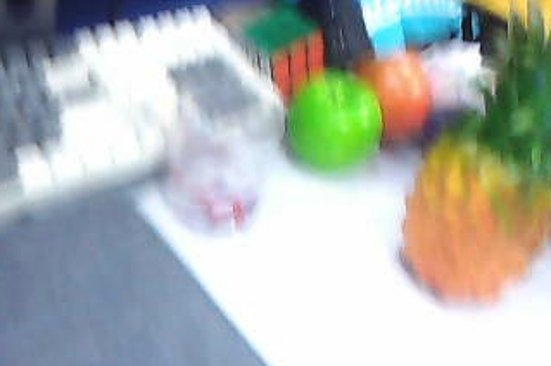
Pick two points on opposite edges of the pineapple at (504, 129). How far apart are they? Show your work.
True size ≈ 20.4 cm
Edge pixels: (454, 297), (539, 14)
Size in pixels = √((539 − 454)² + (297 − 14)²) = 295 px
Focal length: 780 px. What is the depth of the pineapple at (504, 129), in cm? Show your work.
Depth = focal length × true size ÷ size in pixels = 780 × 20.4 ÷ 295 = 53.9 cm
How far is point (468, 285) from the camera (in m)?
0.554
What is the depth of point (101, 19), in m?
0.695
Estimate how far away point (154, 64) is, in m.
0.657
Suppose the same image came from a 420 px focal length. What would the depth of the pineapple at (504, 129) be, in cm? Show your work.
Depth = focal length × true size ÷ size in pixels = 420 × 20.4 ÷ 295 = 29.0 cm
